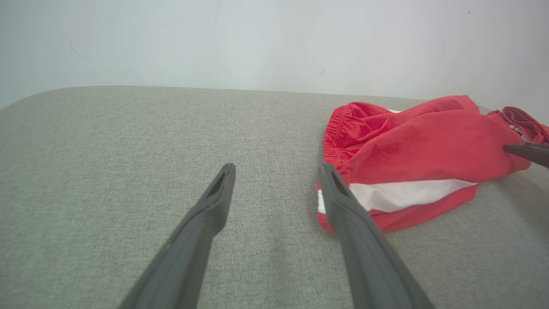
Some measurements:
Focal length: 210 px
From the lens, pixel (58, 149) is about 0.211 metres away.
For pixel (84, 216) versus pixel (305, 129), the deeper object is pixel (305, 129).
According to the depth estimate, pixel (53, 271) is 0.131 metres from the camera.
